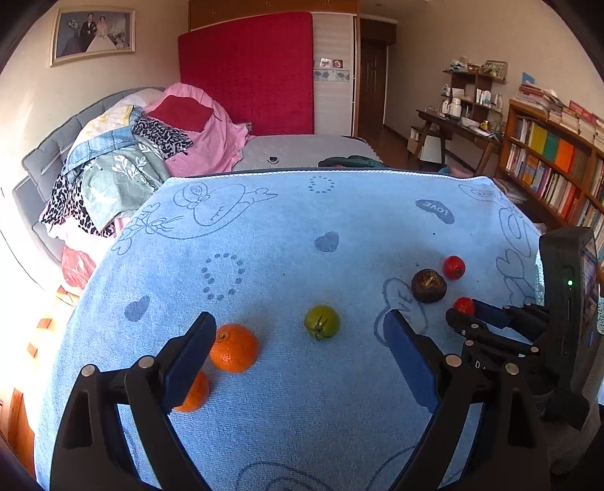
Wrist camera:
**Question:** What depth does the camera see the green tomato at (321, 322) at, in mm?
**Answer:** Along the camera's viewing axis, the green tomato at (321, 322) is 176 millimeters out.

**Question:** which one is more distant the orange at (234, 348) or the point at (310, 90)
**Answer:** In terms of distance to the camera, between the orange at (234, 348) and the point at (310, 90) the larger belongs to the point at (310, 90).

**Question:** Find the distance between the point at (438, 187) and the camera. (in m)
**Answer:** The distance from the camera to the point at (438, 187) is 0.413 meters.

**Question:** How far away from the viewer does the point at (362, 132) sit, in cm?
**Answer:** The estimated depth of the point at (362, 132) from the camera is 382.9 centimeters.

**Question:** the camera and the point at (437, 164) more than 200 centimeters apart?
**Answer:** Yes.

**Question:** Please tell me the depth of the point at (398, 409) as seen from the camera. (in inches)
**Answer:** The point at (398, 409) sits 5.4 inches from the camera.

